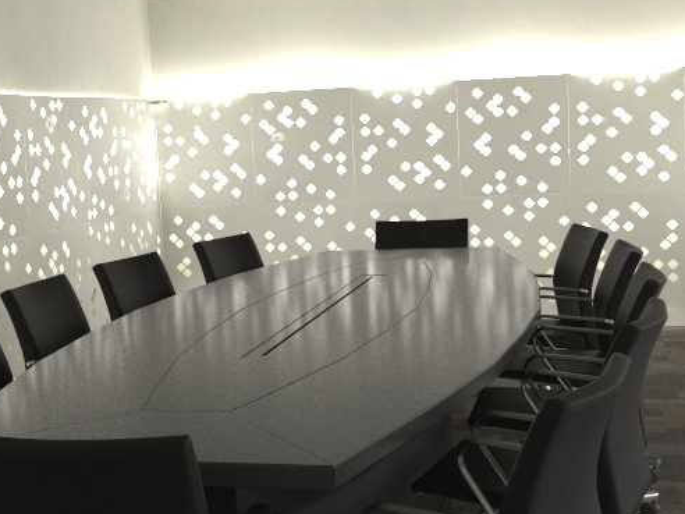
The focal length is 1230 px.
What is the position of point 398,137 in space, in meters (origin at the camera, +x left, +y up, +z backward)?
(-0.31, 0.68, -7.05)

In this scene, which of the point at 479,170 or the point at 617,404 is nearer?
the point at 617,404

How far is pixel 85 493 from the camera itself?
5.90 feet

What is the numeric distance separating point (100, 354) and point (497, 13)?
453cm

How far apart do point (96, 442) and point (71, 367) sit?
1.13 m

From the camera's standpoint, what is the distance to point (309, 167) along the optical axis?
731cm

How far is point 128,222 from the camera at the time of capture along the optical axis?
684cm

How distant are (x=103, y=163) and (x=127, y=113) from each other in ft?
1.65

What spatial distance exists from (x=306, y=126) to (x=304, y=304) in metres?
3.49

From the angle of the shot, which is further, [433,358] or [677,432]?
[677,432]

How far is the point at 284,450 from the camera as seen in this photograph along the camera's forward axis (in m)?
2.06

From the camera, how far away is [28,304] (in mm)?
3696

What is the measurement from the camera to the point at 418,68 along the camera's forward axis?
7122mm

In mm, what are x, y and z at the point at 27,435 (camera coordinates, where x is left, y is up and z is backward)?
(576, -326, -2217)

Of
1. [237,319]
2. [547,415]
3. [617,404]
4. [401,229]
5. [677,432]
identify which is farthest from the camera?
[401,229]

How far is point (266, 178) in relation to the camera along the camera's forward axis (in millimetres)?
7226

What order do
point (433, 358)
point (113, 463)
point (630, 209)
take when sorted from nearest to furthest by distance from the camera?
1. point (113, 463)
2. point (433, 358)
3. point (630, 209)

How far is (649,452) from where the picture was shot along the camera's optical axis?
14.6ft

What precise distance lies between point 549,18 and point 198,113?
210 centimetres

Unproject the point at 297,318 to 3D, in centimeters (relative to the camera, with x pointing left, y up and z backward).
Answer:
(13, -17, -349)

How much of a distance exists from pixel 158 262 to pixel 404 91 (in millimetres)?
2814

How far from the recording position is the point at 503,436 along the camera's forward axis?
4712 millimetres

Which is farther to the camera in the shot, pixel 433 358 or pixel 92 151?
pixel 92 151
